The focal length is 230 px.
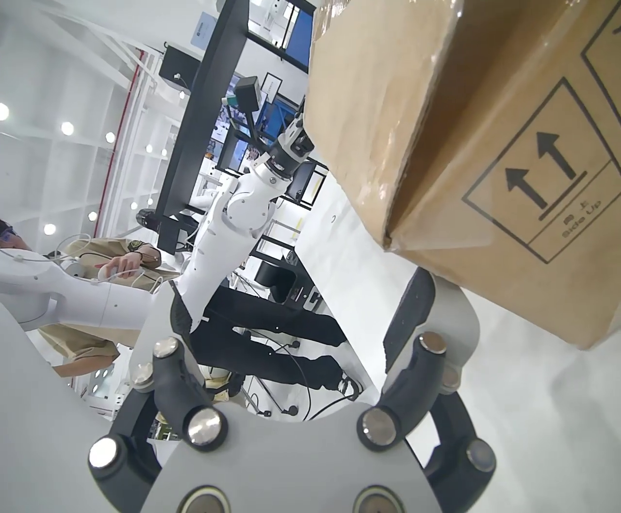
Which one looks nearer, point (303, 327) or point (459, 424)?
point (459, 424)

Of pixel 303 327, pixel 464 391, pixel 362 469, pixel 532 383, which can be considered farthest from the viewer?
pixel 303 327

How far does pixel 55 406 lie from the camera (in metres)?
0.256

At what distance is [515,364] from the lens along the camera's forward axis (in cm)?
15.8

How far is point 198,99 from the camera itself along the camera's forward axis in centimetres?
69.2

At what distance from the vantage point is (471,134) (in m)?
0.056

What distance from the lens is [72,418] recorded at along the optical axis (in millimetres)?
267

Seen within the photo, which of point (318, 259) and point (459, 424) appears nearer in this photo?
point (459, 424)

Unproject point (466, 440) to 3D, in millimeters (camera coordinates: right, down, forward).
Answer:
(49, 53, 68)

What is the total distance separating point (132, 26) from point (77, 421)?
4.542 m

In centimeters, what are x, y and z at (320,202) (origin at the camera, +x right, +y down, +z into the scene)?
(4.8, -16.4, 65.1)

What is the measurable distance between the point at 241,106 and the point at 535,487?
484 millimetres

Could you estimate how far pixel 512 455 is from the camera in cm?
14.1

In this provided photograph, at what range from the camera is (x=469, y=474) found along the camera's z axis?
6.1 centimetres

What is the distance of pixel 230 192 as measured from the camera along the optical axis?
44.5 cm

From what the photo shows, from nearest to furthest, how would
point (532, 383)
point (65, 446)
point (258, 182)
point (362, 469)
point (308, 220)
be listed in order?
point (362, 469)
point (532, 383)
point (65, 446)
point (258, 182)
point (308, 220)

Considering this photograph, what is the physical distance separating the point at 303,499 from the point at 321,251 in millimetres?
478

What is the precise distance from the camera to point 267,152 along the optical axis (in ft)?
1.288

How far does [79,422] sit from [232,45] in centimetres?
106.4

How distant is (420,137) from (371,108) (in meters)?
0.038

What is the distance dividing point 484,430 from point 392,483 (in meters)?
0.175

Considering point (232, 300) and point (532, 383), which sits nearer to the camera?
point (532, 383)

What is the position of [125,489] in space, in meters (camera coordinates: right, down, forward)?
(-0.045, 0.056, 0.056)
